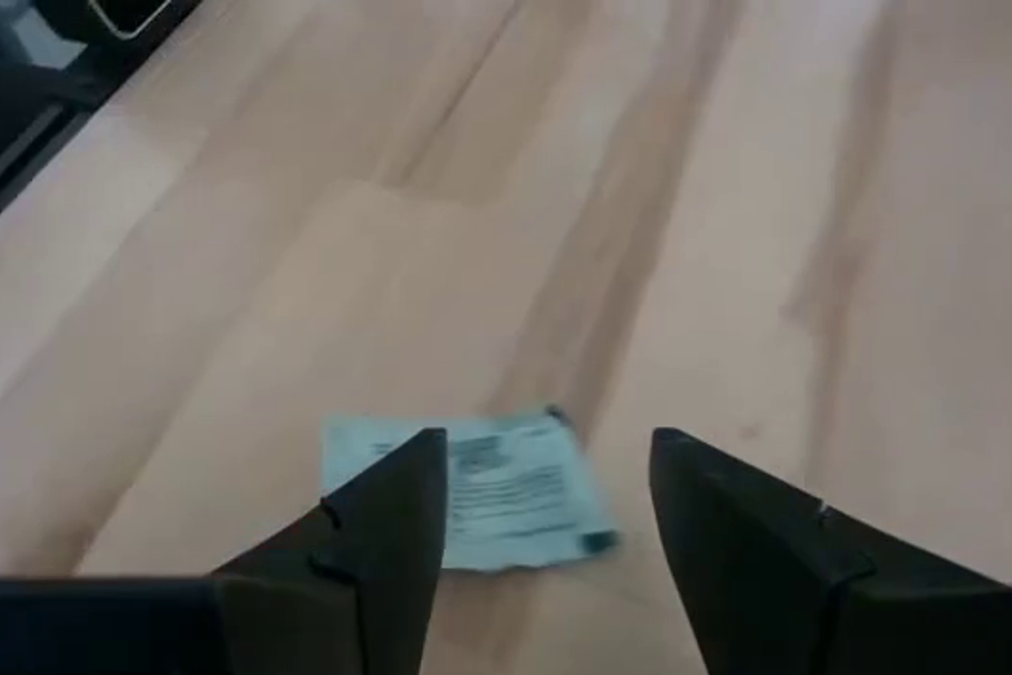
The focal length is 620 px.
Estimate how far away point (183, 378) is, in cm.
15.2
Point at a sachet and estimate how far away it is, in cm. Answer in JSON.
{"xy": [469, 494], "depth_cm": 13.0}
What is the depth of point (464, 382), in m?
0.146
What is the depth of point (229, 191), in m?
0.182
